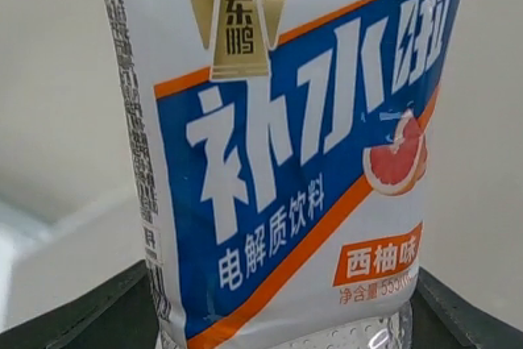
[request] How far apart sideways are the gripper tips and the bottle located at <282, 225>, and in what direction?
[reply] It's 3 millimetres right.
